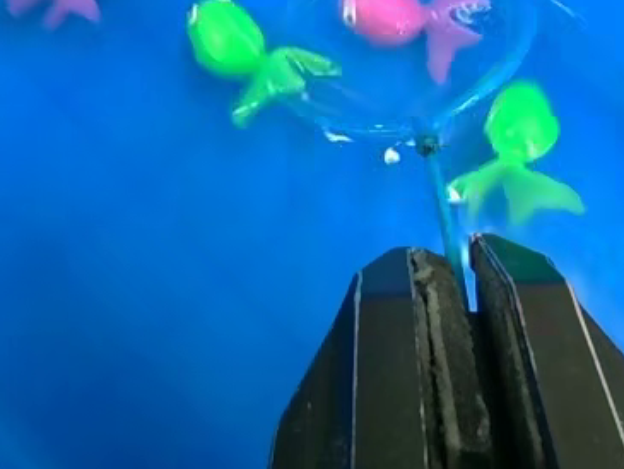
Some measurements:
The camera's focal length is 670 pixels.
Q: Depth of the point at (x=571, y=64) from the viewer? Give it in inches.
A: 7
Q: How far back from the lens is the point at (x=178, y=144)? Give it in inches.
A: 6
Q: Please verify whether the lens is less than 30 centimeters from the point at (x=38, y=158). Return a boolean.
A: True
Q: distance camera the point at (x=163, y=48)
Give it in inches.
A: 7
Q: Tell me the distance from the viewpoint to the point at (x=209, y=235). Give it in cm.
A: 16
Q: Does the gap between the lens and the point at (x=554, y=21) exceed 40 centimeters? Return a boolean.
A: False
